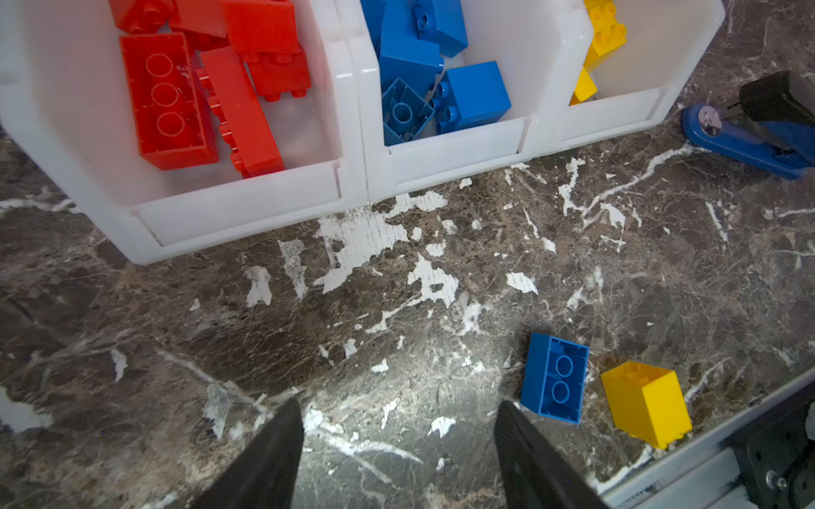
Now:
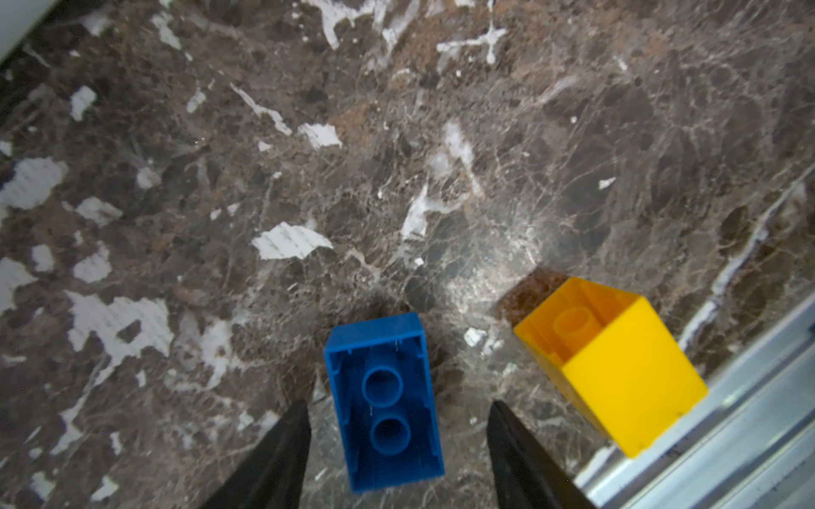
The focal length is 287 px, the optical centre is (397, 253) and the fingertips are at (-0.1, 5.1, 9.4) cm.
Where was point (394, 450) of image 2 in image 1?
[560, 401]
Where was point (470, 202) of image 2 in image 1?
[597, 303]
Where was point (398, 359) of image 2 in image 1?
[572, 356]
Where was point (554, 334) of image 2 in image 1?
[627, 378]
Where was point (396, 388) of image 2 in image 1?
[569, 369]
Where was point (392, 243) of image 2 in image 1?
[562, 305]
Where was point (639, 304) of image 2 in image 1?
[670, 375]
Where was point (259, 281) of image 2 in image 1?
[502, 293]
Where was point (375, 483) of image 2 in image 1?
[550, 414]
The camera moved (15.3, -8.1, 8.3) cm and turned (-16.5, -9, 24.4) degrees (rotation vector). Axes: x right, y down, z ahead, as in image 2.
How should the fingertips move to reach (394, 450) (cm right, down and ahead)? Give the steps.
In image 1: (560, 401)
Lens distortion: small
With the camera's turn undone = (560, 401) rotated by (16.5, 9, -24.4) degrees = (644, 230)
Disparity in x = 644 - 394 = 250 px
Pixels from centre = 644 - 397 = 247 px
Depth = (focal length * move right - pixels from centre * move ahead) / disparity = (287 * 15.3 - 247 * 8.3) / 250 = (4391.1 - 2050.1) / 250 = 2341 / 250 = 9.4 cm
Right of the camera ≈ -0.1 cm
Down from the camera ≈ 6.0 cm
From the fingertips = (right, down, depth) - fingertips = (-0.1, 6.0, 9.4) - (-0.1, 5.1, 9.4) = (0.0, 0.9, 0.0) cm
If I closed now, would that point be between the fingertips? yes
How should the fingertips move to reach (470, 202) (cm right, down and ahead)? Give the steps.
In image 1: (597, 303)
Lens distortion: small
With the camera's turn undone = (597, 303) rotated by (16.5, 9, -24.4) degrees = (666, 109)
Disparity in x = 666 - 470 = 196 px
Pixels from centre = 666 - 397 = 269 px
Depth = (focal length * move right - pixels from centre * move ahead) / disparity = (287 * 15.3 - 269 * 8.3) / 196 = (4391.1 - 2232.7) / 196 = 2158.4 / 196 = 11.0 cm
Right of the camera = (x - centre x) * depth / focal length = (470 - 397) * 11.0 / 287 = 2.8 cm
Down from the camera = (y - centre y) * depth / focal length = (202 - 253) * 11.0 / 287 = -2.0 cm
From the fingertips = (right, down, depth) - fingertips = (2.8, -2.0, 11.0) - (-0.1, 5.1, 9.4) = (2.9, -7.1, 1.6) cm
If I closed now, would that point be between the fingertips? no
